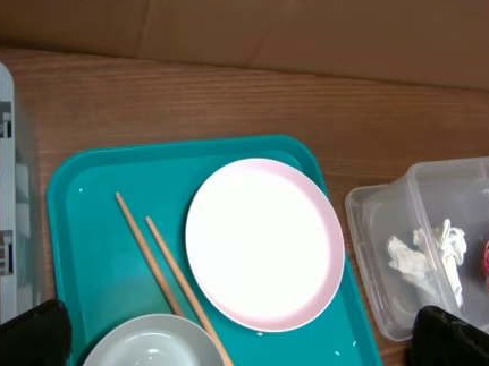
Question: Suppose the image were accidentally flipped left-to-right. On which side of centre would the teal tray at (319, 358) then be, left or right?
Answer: Left.

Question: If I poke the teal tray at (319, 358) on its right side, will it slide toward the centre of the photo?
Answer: Yes.

